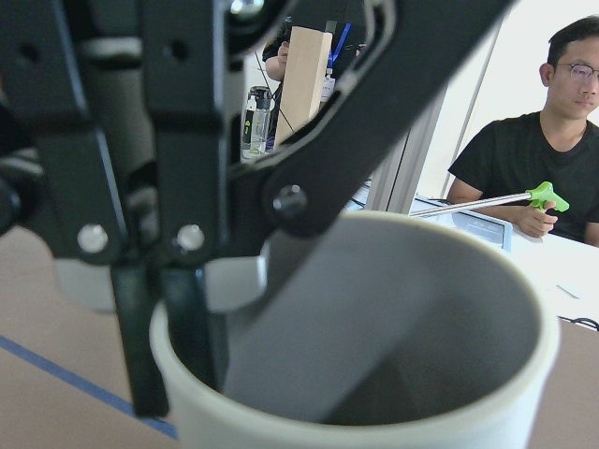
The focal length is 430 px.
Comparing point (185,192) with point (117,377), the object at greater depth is point (117,377).
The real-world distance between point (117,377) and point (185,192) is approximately 35.5 cm.
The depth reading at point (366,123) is 7.3 cm.
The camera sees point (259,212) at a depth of 8.0 cm.
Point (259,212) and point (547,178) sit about 142.8 cm from each other.
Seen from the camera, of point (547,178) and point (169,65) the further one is point (547,178).
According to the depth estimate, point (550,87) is 124.7 cm from the camera.
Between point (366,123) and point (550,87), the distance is 142.3 cm.
